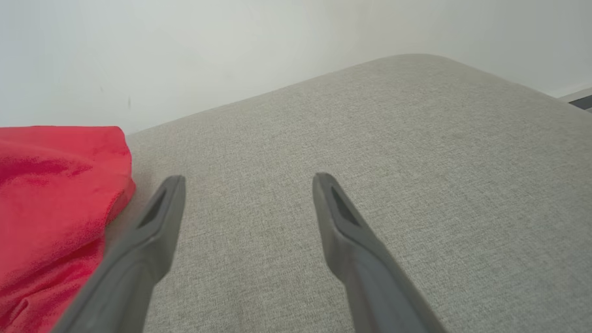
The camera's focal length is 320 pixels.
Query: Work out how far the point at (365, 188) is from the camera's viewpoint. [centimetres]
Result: Approximately 23.7 cm.
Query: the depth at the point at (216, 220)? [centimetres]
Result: Approximately 22.9 cm.
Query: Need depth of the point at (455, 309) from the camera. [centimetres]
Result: Approximately 16.2 cm.
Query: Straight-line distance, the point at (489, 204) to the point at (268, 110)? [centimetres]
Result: Approximately 24.5 cm.
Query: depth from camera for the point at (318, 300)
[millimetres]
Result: Approximately 174 mm.
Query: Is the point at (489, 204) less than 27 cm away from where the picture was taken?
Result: Yes.
